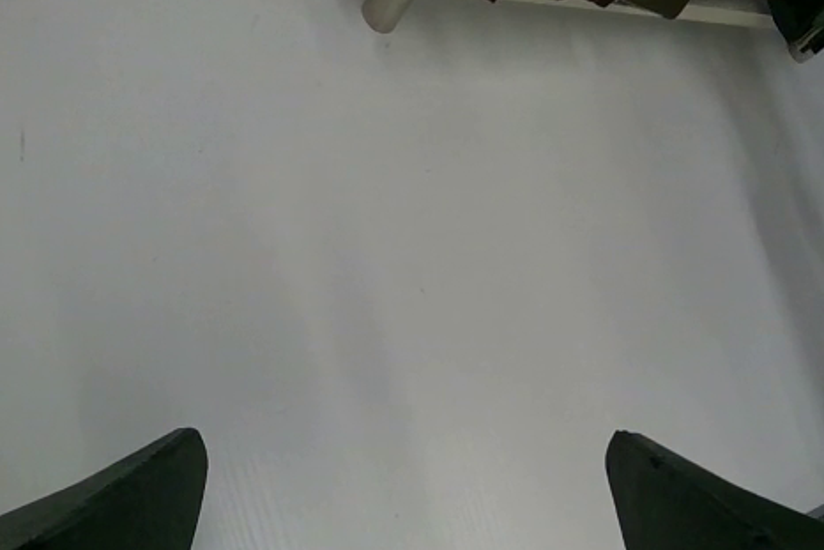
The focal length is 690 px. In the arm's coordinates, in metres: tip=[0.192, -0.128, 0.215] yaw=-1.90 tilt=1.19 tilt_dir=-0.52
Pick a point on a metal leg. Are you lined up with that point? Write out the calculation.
Metal leg: at (388, 2)
Spot straight below the gripper: (222, 501)
Error right in the picture: about 0.069 m
Error up in the picture: about 0.303 m
Picture right, in the arm's axes = (cos(yaw), sin(yaw)) = (cos(-1.90), sin(-1.90)) = (-0.323, -0.946)
Picture up, in the arm's axes = (-sin(yaw), cos(yaw)) = (0.946, -0.323)
Move = error right * picture right + error up * picture up = 0.069 * (-0.323, -0.946) + 0.303 * (0.946, -0.323) = (0.264, -0.163) m
Goal = tip + move = (0.192, -0.128) + (0.264, -0.163) = (0.456, -0.291) m
Distance to move = sqrt(0.264^2 + (-0.163)^2) = 0.310 m
Lined up (within 0.02 m)? 0.310 >= 0.02, so no
